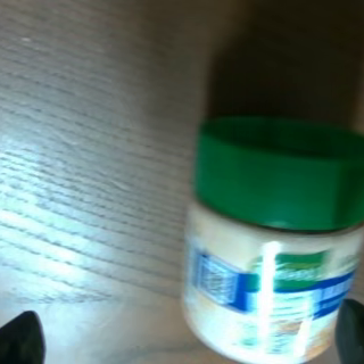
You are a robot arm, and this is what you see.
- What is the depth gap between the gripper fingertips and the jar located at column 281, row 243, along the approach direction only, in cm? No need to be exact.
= 3
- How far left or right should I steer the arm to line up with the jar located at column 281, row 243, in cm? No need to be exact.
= 3 right
